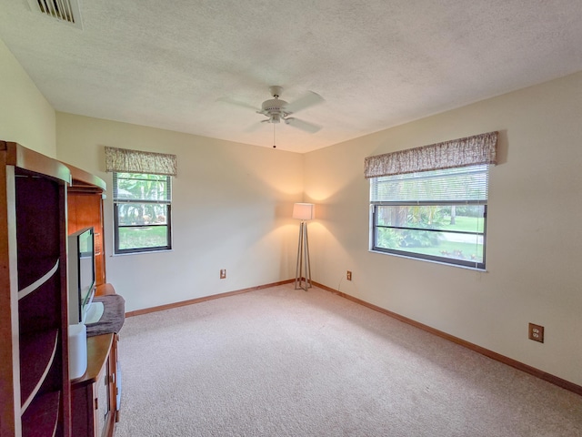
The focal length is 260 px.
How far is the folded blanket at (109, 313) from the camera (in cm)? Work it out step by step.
Edges: (105, 295), (105, 334)
True size: about 24.1 cm
Size in pixels = 334 - 295 = 39 px
Depth = focal length * true size / size in pixels = 260 * 24.1 / 39 = 160.7 cm
